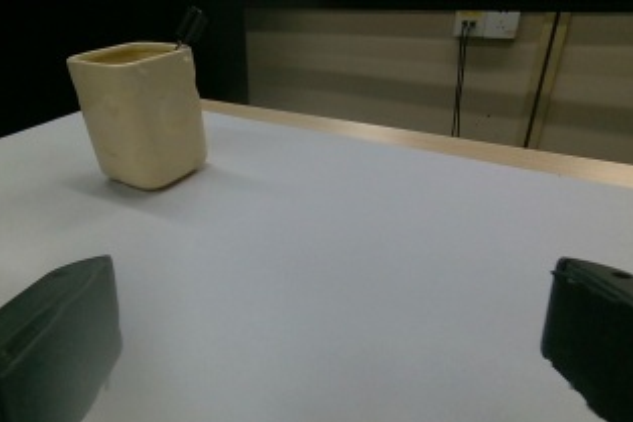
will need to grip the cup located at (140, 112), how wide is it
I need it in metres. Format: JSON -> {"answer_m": 0.096}
